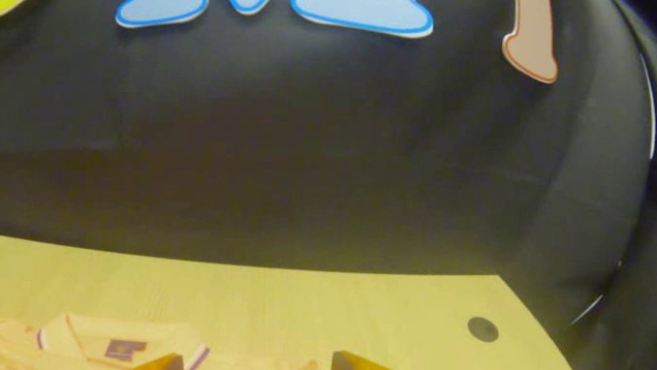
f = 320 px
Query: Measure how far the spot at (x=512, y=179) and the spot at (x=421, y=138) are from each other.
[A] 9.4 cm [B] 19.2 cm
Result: [B] 19.2 cm
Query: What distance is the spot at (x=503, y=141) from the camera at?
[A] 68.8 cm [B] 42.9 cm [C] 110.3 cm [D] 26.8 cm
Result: [B] 42.9 cm
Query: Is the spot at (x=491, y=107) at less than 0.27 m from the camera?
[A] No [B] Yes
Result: [A] No
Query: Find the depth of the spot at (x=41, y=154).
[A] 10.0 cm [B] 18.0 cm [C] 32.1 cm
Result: [C] 32.1 cm
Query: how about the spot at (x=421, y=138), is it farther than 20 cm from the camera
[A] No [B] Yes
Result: [B] Yes
